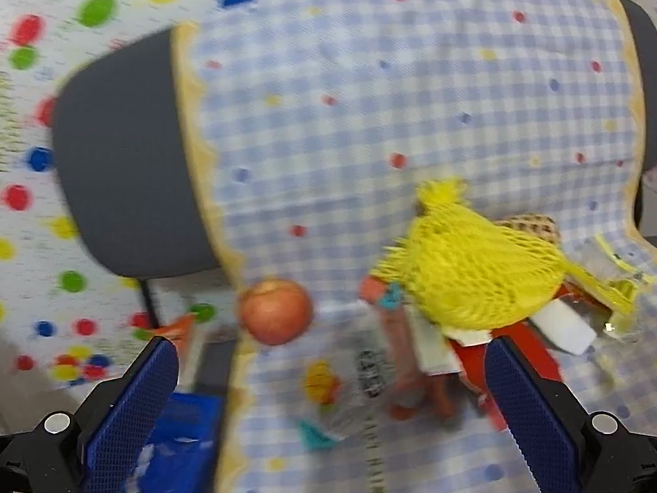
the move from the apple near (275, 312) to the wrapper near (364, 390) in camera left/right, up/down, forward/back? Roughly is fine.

right 9 centimeters, down 4 centimeters and back 12 centimeters

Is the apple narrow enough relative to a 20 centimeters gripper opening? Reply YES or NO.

YES

